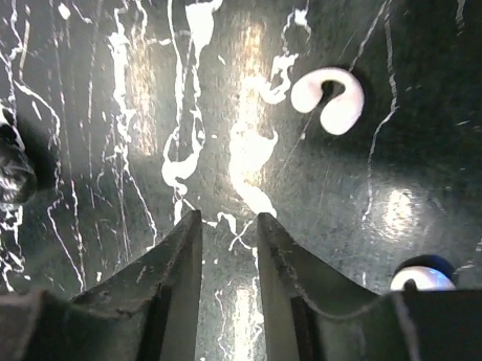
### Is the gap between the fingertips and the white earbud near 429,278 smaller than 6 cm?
no

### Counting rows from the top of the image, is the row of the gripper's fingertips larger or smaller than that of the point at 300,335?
smaller

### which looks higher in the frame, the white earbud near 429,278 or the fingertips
the fingertips

